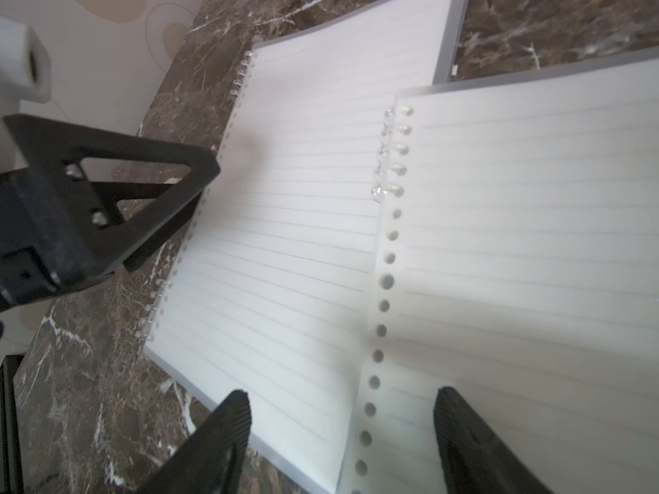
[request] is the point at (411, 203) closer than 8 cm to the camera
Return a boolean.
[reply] false
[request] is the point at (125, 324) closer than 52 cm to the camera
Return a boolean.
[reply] true
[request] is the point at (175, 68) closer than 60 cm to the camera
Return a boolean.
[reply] true
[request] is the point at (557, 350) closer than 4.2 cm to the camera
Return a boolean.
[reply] false
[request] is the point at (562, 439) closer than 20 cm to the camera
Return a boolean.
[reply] true
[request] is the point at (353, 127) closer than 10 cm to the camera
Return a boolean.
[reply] false
